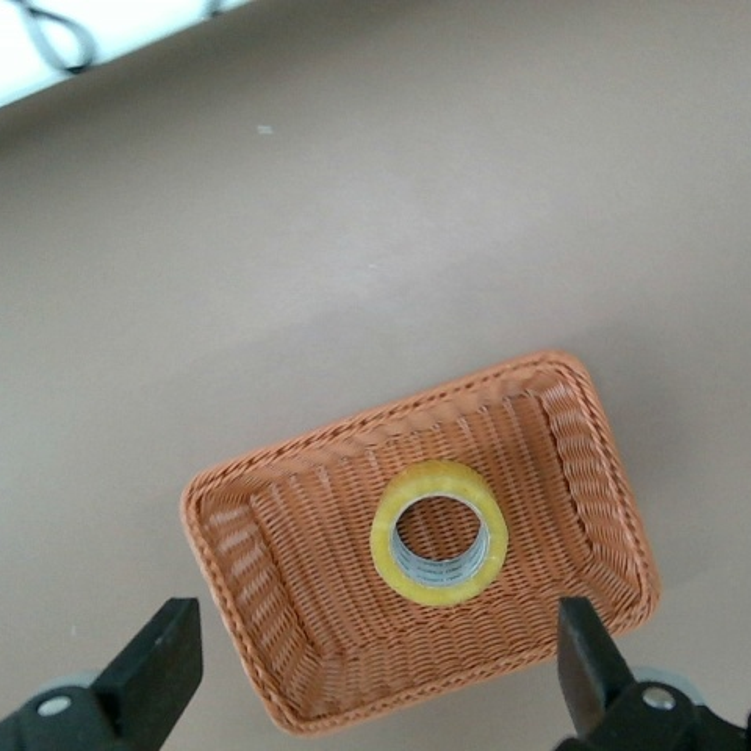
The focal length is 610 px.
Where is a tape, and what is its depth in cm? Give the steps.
Position in the image: (431, 582)
Opposite edges: (376, 512), (503, 554)
Span in pixels = √((503 - 376)² + (554 - 512)²) = 134 px
Physical span ≈ 10.9 cm
Depth = focal length · physical span / span in pixels = 610 · 10.9 / 134 = 49.6 cm
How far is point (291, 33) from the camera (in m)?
0.501
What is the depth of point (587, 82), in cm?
50.4
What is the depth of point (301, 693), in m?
0.521
